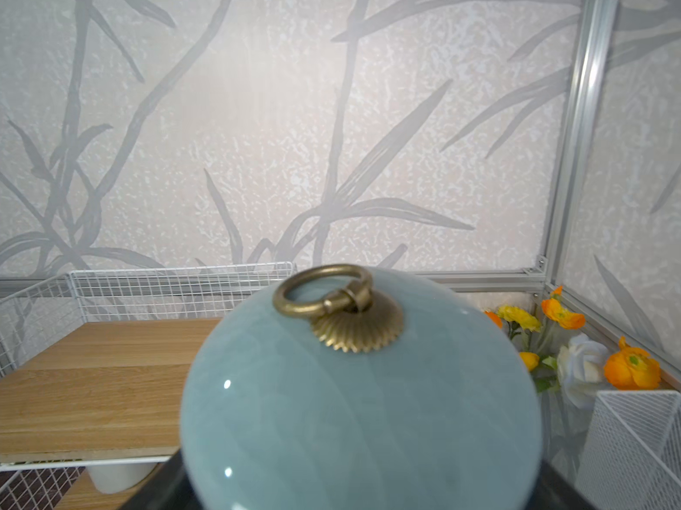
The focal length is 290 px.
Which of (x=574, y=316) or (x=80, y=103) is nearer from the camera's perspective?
(x=574, y=316)

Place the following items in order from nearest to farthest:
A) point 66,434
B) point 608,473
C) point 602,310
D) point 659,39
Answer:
point 66,434 → point 608,473 → point 659,39 → point 602,310

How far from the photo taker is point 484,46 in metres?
0.461

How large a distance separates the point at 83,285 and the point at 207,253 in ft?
0.934

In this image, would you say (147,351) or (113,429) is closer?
(113,429)

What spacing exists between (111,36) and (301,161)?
14.04 inches

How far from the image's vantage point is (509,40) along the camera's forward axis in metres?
0.456

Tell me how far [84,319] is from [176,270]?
252 mm

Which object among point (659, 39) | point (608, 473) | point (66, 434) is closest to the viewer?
point (66, 434)

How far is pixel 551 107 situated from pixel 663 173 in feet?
0.646

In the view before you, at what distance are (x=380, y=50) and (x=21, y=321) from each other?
36.49 inches

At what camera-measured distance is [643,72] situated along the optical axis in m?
0.368

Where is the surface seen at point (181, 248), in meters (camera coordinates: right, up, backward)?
(-0.323, 0.012, -0.612)

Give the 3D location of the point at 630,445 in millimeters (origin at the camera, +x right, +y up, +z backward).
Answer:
(273, -167, -261)

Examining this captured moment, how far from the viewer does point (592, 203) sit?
1.485 feet

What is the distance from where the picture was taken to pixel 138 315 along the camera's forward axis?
0.666m

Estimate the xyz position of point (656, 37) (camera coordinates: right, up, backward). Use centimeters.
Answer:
(39.8, 25.5, -35.2)

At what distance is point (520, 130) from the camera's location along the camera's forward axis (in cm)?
49.5

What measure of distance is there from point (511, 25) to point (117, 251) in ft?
2.680

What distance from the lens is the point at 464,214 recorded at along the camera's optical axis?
548 mm

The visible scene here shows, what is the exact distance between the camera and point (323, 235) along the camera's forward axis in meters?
0.583

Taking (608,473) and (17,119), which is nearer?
(608,473)

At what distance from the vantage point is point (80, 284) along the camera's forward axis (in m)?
0.646
